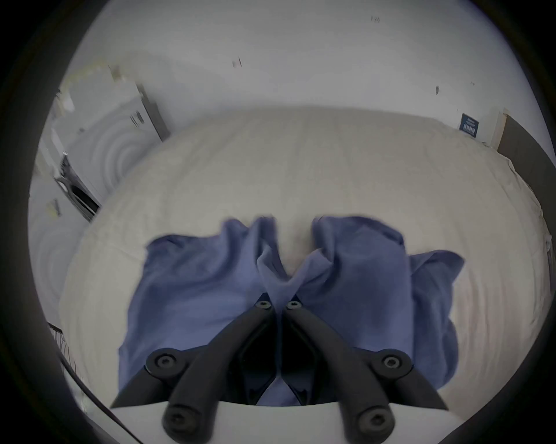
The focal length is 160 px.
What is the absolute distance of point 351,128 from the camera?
40.6 centimetres

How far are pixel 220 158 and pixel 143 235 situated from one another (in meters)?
0.266

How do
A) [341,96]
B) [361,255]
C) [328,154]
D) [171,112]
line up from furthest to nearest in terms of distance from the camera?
[171,112]
[341,96]
[328,154]
[361,255]

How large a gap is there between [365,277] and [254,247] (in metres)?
0.117

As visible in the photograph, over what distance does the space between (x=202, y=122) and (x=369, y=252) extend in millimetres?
1049

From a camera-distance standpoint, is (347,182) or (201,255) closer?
(201,255)

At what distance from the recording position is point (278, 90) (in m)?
0.610

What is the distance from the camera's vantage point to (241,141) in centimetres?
45.4

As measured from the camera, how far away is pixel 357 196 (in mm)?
224

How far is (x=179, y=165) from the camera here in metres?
0.442

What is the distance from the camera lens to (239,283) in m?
0.163

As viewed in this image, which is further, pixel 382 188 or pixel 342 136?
pixel 342 136

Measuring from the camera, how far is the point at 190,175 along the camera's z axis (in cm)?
36.6

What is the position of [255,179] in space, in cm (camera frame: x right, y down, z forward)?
(-4.3, -7.8, 29.3)

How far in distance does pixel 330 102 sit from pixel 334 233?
0.739 meters

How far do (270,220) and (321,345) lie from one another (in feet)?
0.561

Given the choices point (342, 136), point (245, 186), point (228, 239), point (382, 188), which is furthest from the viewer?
point (342, 136)

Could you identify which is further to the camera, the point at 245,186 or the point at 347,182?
the point at 245,186

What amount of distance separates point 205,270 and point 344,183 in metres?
0.236

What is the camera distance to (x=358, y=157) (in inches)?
11.54

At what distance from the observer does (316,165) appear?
0.956 feet

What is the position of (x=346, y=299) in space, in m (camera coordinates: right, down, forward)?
(0.062, 0.070, 0.132)

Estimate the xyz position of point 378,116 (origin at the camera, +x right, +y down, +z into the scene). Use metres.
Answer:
(0.403, -0.432, 0.494)
